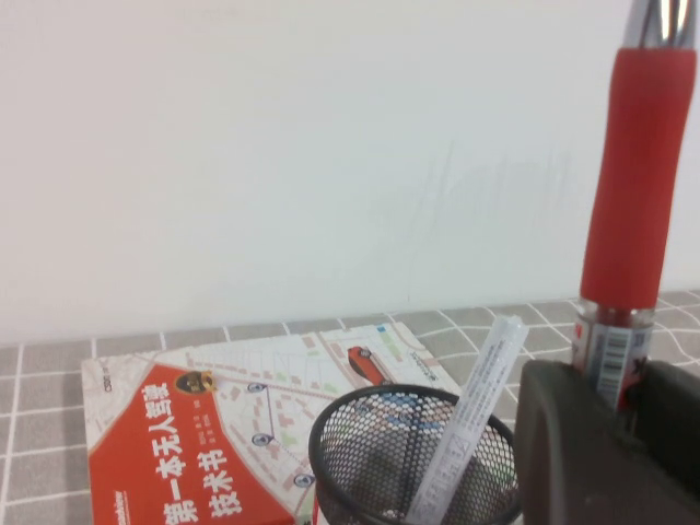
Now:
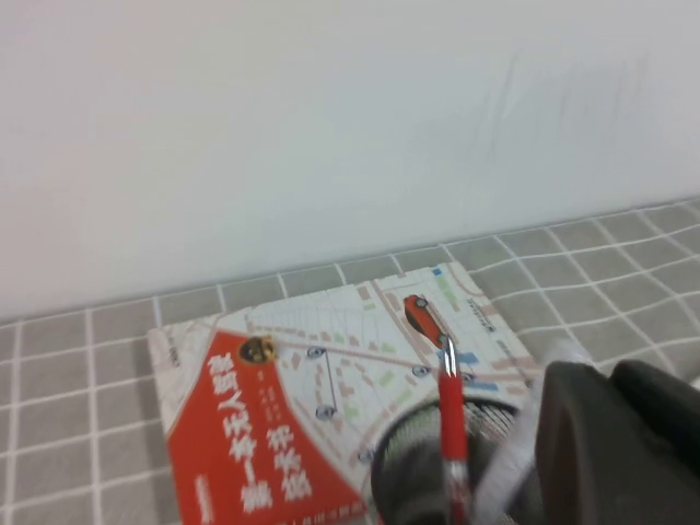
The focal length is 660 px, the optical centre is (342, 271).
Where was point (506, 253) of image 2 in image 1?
[448, 322]
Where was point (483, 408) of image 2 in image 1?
[424, 400]
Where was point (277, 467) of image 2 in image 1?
[206, 486]
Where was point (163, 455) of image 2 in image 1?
[82, 477]
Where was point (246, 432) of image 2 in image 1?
[176, 453]
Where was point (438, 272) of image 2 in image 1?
[382, 330]
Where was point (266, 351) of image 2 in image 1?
[205, 383]
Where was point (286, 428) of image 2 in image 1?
[218, 451]
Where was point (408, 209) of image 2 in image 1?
[355, 272]
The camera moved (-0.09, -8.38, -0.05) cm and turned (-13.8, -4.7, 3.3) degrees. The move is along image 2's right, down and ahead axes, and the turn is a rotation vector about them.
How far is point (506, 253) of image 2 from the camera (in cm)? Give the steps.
Same point in image 1: (448, 322)
Lens distortion: small
Corrected for the turn = (448, 322) rotated by (13.8, 4.7, -3.3) degrees = (504, 153)
Parallax in y = 153 − 253 = -100 px
Pixels from centre = 153 − 271 = -118 px
Depth = (focal length × move down − pixels from centre × move ahead) / parallax = (660 × (-8.38) − (-118) × (-0.05)) / (-100) = (-5530.8 − 5.9) / (-100) = -5536.7 / (-100) = 55.4 cm
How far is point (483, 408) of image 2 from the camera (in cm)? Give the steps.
Same point in image 1: (424, 400)
Lens distortion: small
Corrected for the turn = (424, 400) rotated by (13.8, 4.7, -3.3) degrees = (481, 234)
Parallax in y = 234 − 408 = -174 px
Pixels from centre = 234 − 271 = -37 px
Depth = (focal length × move down − pixels from centre × move ahead) / parallax = (660 × (-8.38) − (-37) × (-0.05)) / (-174) = (-5530.8 − 1.85) / (-174) = -5532.65 / (-174) = 31.8 cm
